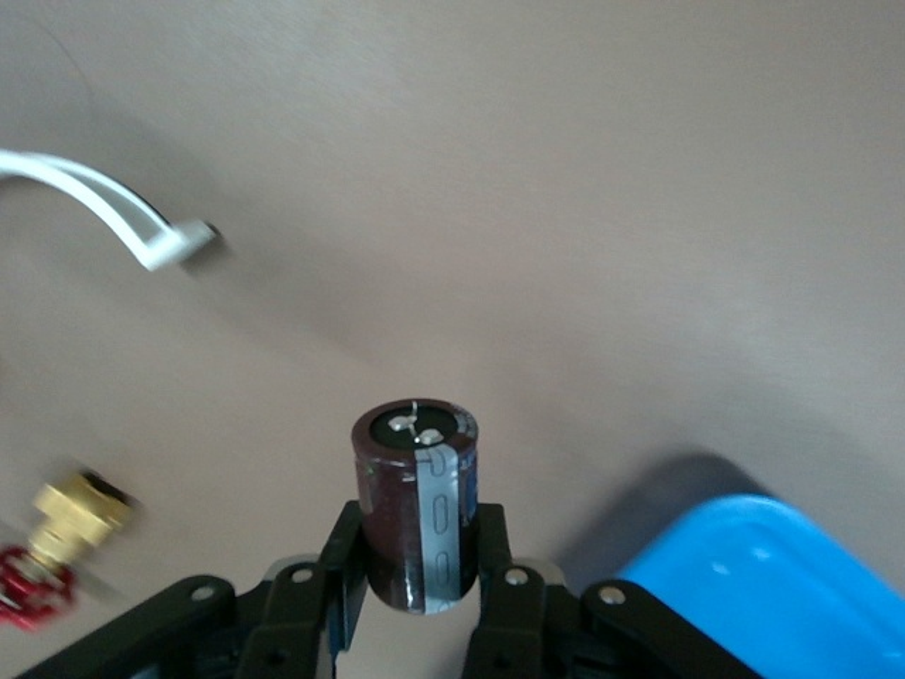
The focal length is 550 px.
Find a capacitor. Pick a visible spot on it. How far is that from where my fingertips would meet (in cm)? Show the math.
Where the fingertips would meet: at (422, 552), depth ~ 16.4 cm
Capacitor: at (416, 444), depth ~ 12.9 cm
Ahead = object depth - fingertip depth = 12.9 - 16.4 = -3.5 cm
Right of the fingertips ~ 0.1 cm
Down from the fingertips ~ -3.9 cm
Distance = sqrt(ahead**2 + right**2 + down**2) = sqrt((-3.5)**2 + 0.1**2 + (-3.9)**2) = 5.2 cm
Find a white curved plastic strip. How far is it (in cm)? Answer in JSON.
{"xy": [159, 244], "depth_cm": 24.1}
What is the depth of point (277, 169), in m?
0.25
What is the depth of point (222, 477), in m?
0.29
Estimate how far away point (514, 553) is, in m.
0.30
